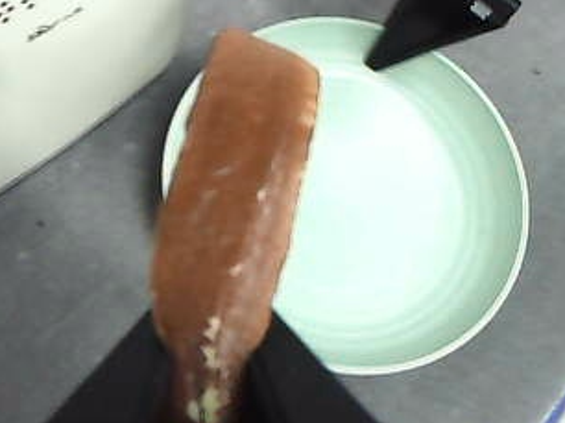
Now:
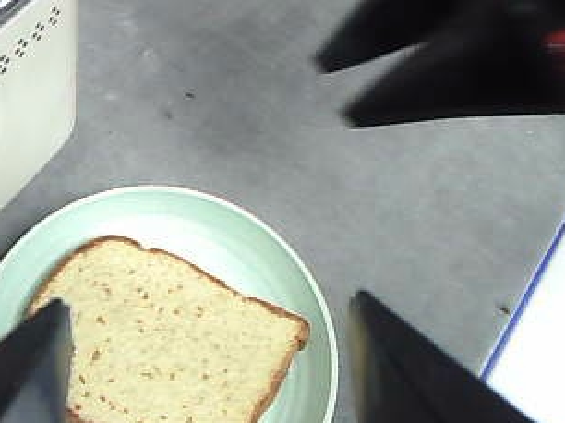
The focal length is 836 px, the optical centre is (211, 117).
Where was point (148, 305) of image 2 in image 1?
hidden
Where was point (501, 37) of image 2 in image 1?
moved
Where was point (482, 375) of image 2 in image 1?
out of view
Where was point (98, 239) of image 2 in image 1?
hidden
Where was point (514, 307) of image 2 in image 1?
out of view
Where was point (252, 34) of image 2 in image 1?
out of view
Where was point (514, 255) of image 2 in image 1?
out of view
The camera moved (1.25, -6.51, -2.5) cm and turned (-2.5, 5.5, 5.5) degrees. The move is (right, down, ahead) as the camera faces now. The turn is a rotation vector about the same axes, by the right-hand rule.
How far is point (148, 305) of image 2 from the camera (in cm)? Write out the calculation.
Same point in image 1: hidden, so can't triangulate
Estimated depth ≈ 48.9 cm
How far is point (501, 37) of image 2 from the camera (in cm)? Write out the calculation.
Same point in image 1: it moved, so can't triangulate
Estimated depth ≈ 31.8 cm
